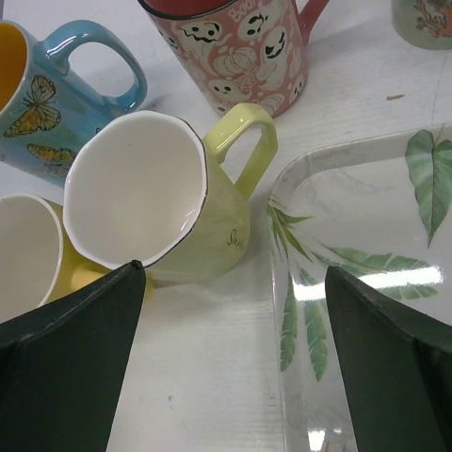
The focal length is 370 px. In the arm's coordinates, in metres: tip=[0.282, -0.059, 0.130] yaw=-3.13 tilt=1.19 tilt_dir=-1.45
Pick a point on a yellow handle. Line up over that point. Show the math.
Yellow handle: at (243, 117)
Where the gripper would land: (282, 301)
Offset right in the image: about -0.002 m
Offset up in the image: about 0.085 m
Image right, in the arm's axes = (cos(yaw), sin(yaw)) = (cos(-3.13), sin(-3.13)) = (-1.000, -0.012)
Image up, in the arm's axes = (-sin(yaw), cos(yaw)) = (0.012, -1.000)
Move = offset right * image right + offset up * image up = -0.002 * (-1.000, -0.012) + 0.085 * (0.012, -1.000) = (0.003, -0.085) m
New position = tip + move = (0.282, -0.059) + (0.003, -0.085) = (0.285, -0.144) m
Length of the move = sqrt(0.003^2 + (-0.085)^2) = 0.085 m
Lined up before moving (within 0.02 m)? 0.085 >= 0.02, so no
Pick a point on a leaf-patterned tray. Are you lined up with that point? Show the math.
Leaf-patterned tray: at (433, 212)
Where the gripper would land: (282, 301)
Offset right in the image: about 0.101 m
Offset up in the image: about 0.054 m
Image right, in the arm's axes = (cos(yaw), sin(yaw)) = (cos(-3.13), sin(-3.13)) = (-1.000, -0.012)
Image up, in the arm's axes = (-sin(yaw), cos(yaw)) = (0.012, -1.000)
Move = offset right * image right + offset up * image up = 0.101 * (-1.000, -0.012) + 0.054 * (0.012, -1.000) = (-0.100, -0.055) m
New position = tip + move = (0.282, -0.059) + (-0.100, -0.055) = (0.182, -0.114) m
Length of the move = sqrt((-0.100)^2 + (-0.055)^2) = 0.114 m
Lined up (within 0.02 m)? 0.114 >= 0.02, so no
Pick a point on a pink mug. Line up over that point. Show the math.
Pink mug: at (239, 47)
Where the gripper would land: (282, 301)
Offset right in the image: about -0.005 m
Offset up in the image: about 0.131 m
Image right, in the arm's axes = (cos(yaw), sin(yaw)) = (cos(-3.13), sin(-3.13)) = (-1.000, -0.012)
Image up, in the arm's axes = (-sin(yaw), cos(yaw)) = (0.012, -1.000)
Move = offset right * image right + offset up * image up = -0.005 * (-1.000, -0.012) + 0.131 * (0.012, -1.000) = (0.007, -0.131) m
New position = tip + move = (0.282, -0.059) + (0.007, -0.131) = (0.289, -0.190) m
Length of the move = sqrt(0.007^2 + (-0.131)^2) = 0.131 m
Lined up before moving (within 0.02 m)? 0.131 >= 0.02, so no
